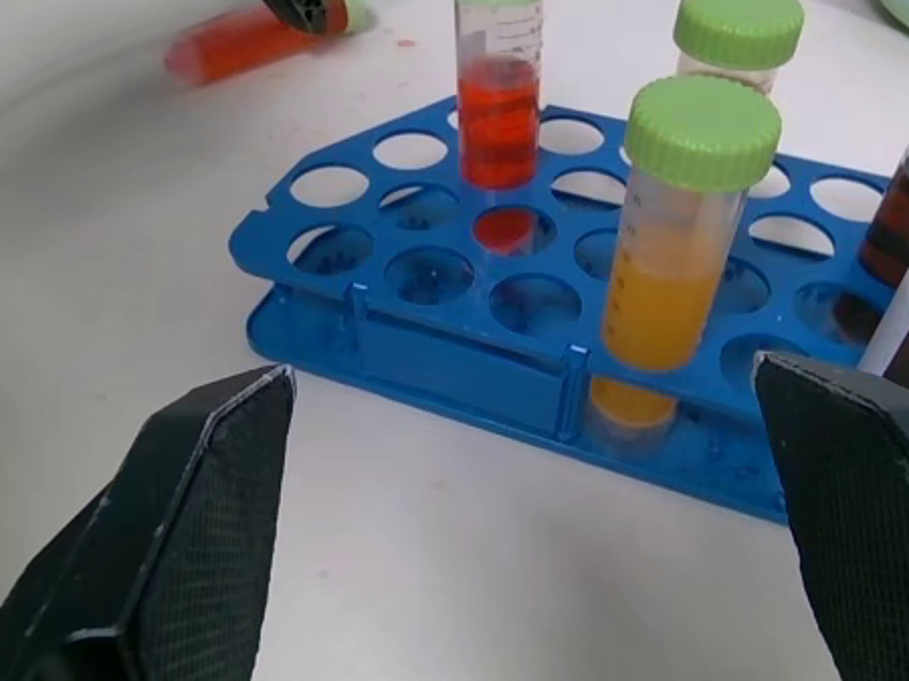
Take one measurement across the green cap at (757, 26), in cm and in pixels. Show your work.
Actual size ≈ 3.3 cm
Edges: (677, 15), (801, 33)
Size in pixels = √((801 - 677)² + (33 - 15)²) = 125 px
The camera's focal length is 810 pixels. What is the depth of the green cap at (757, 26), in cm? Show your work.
Distance = focal length × actual size / size in pixels = 810 × 3.3 / 125 = 21.4 cm
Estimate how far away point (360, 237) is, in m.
0.266
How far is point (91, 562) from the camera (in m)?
0.060
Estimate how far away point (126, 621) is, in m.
0.056
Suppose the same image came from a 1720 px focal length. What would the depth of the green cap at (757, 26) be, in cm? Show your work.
Distance = focal length × actual size / size in pixels = 1720 × 3.3 / 125 = 45.4 cm
